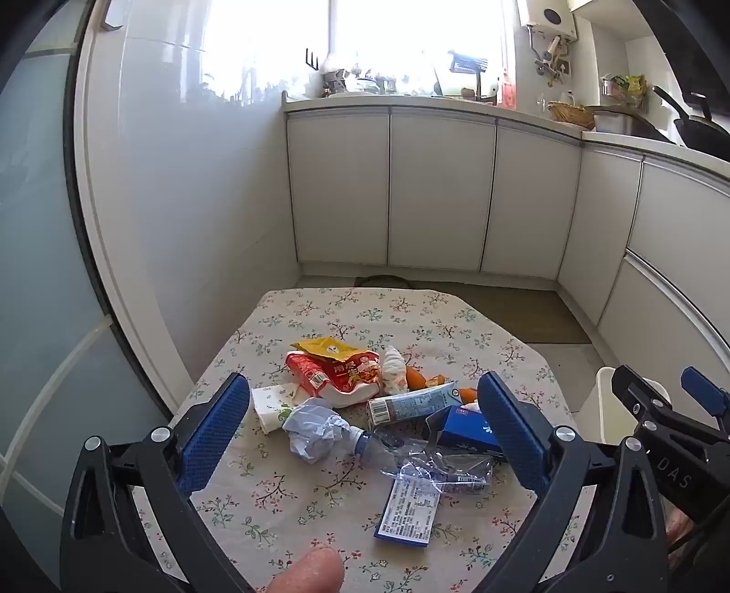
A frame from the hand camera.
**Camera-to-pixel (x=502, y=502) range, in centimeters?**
about 23.5 centimeters

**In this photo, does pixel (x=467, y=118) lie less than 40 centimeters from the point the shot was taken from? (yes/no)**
no

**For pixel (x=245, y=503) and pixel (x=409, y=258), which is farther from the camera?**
pixel (x=409, y=258)

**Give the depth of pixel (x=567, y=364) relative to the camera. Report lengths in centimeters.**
about 74.7 centimeters

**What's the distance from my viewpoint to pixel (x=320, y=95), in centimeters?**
about 118.7 centimeters

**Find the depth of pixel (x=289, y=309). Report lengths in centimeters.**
about 58.4 centimeters

